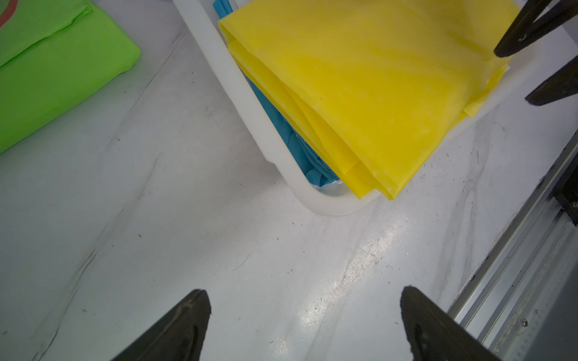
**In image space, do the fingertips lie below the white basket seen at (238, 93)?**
yes

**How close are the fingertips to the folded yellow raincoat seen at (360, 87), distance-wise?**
5.5 inches

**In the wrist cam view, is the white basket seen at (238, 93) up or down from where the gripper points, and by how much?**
up 2.9 inches

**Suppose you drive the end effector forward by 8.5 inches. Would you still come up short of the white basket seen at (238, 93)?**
no

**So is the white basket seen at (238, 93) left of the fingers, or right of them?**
left

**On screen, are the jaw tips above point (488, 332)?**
yes

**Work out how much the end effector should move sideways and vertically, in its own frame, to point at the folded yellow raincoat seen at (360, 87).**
right 1.9 inches, then up 3.1 inches

